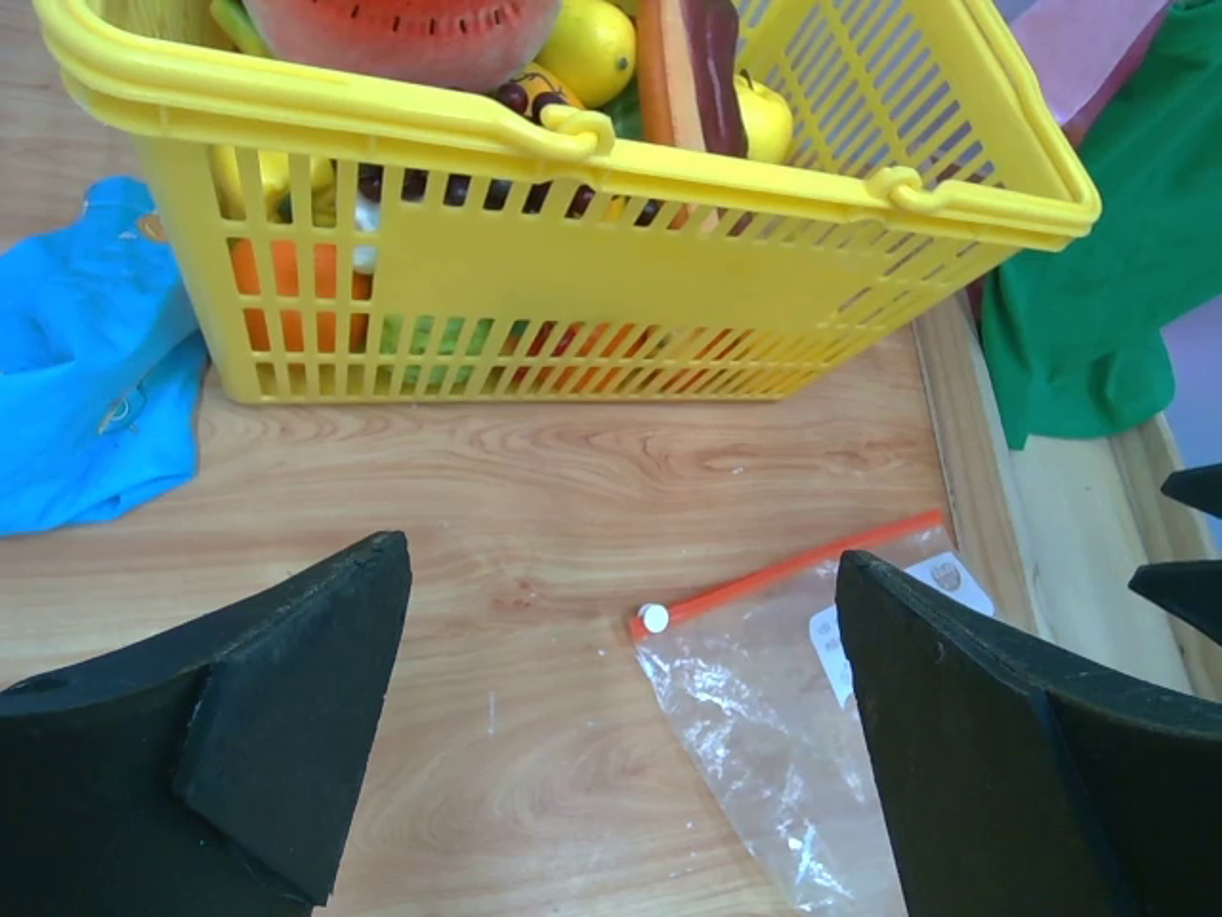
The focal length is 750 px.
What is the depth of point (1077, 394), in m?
0.699
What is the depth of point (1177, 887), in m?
0.061
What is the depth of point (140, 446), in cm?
35.8
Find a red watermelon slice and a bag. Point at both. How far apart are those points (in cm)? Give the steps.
Red watermelon slice: at (468, 46), depth ~ 38.8 cm
Bag: at (749, 673), depth ~ 45.5 cm
Difference in the image plane ~ 38.1 cm
Depth difference = 45.5 - 38.8 = 6.7 cm
Straight-line distance = sqrt(difference in the image plane**2 + depth difference**2) = sqrt(38.1**2 + 6.7**2) = 38.7 cm
